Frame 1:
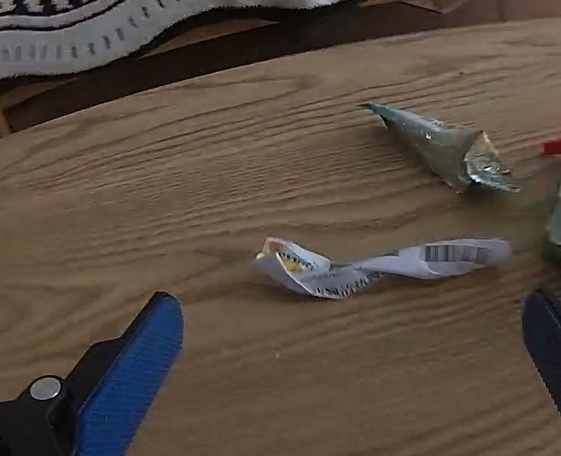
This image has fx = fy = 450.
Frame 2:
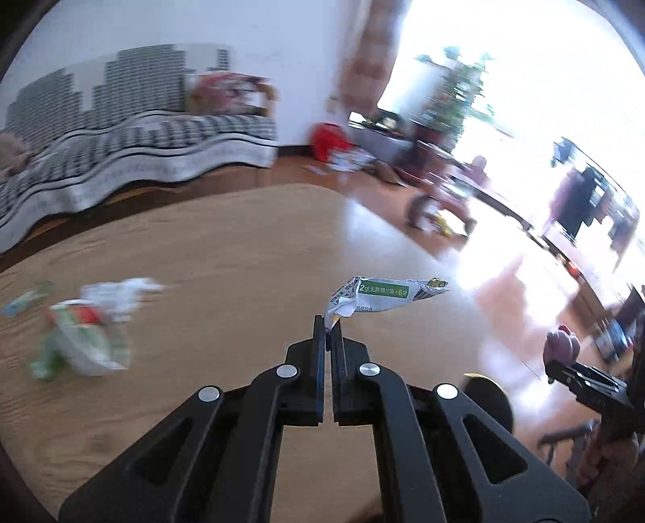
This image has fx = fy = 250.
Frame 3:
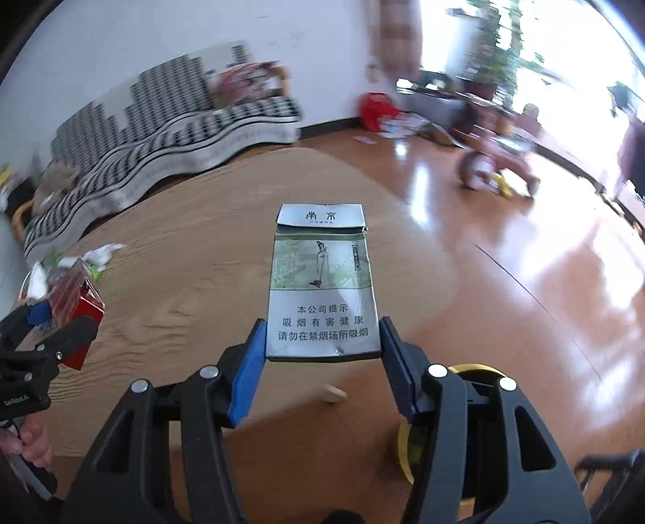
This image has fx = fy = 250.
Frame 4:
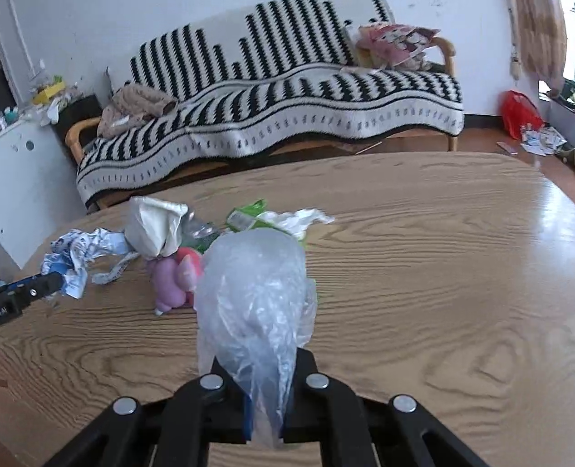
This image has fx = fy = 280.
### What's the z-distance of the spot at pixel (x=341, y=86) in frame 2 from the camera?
About 189.8 centimetres

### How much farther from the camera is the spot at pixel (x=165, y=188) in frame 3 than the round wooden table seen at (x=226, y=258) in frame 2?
52.5 centimetres

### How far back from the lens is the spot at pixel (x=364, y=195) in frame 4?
About 37.3 centimetres

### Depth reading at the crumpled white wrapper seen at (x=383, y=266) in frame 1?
About 19.0 centimetres

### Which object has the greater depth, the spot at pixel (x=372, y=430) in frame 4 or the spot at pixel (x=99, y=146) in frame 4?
The spot at pixel (x=99, y=146) in frame 4

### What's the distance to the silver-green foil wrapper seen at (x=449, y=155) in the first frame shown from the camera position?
About 22.0 centimetres

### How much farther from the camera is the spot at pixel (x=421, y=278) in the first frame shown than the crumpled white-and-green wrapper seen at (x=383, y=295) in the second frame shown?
5.5 centimetres

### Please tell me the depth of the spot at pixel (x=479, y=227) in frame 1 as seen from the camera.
About 20.4 centimetres

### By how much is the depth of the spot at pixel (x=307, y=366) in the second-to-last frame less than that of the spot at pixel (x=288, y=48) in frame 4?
97.2 centimetres

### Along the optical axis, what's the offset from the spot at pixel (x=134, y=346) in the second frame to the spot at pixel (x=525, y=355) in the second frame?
About 64.9 centimetres

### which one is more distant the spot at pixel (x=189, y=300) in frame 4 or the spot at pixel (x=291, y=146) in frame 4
The spot at pixel (x=291, y=146) in frame 4

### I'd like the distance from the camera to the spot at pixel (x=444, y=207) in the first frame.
About 21.6 centimetres

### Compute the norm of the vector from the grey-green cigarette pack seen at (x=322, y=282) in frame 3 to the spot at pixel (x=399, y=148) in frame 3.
About 179.7 centimetres

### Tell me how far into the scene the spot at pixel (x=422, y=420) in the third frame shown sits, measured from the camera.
About 6.1 centimetres

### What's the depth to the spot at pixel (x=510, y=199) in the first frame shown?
About 21.0 centimetres

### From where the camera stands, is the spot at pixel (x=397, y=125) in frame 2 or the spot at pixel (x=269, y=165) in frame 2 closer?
The spot at pixel (x=269, y=165) in frame 2

